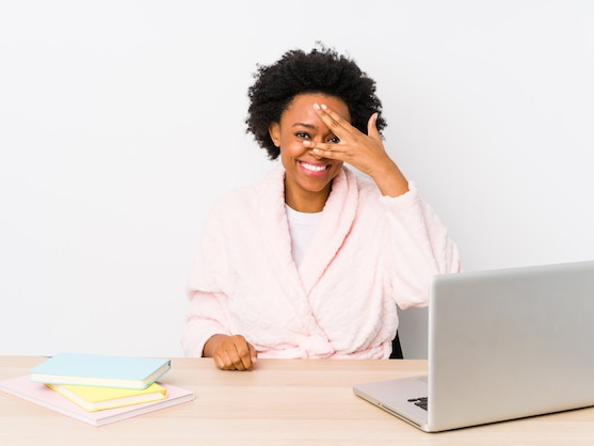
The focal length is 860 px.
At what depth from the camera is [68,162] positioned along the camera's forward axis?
9.69 feet

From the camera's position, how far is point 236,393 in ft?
5.52

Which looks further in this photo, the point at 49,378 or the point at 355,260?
the point at 355,260

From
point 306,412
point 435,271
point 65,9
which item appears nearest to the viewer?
point 306,412

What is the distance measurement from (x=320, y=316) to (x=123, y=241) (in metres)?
1.01

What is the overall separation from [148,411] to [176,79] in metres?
1.60

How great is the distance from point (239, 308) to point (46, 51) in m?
1.21

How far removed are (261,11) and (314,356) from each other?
49.3 inches

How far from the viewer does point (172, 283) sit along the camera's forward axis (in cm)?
303

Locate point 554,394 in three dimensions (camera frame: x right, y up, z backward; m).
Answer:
(0.46, -0.31, -1.54)

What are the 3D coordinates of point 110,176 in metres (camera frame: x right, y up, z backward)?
(-0.64, 0.16, -2.96)

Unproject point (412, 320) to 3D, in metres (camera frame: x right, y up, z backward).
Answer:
(0.41, -0.34, -3.04)

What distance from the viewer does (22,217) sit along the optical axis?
2.98 meters

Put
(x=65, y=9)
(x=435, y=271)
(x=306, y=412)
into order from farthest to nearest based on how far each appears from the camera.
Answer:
(x=65, y=9)
(x=435, y=271)
(x=306, y=412)

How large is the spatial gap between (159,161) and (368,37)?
0.82 m

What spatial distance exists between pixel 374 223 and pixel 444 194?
28.1 inches

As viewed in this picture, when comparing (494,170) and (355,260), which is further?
(494,170)

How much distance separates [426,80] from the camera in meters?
2.93

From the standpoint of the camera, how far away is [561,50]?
2.92 meters

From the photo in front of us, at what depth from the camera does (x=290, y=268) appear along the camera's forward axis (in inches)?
89.2

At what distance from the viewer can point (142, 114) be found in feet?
9.63

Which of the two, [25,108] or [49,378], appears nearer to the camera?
[49,378]

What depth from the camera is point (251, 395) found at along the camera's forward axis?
1.67m
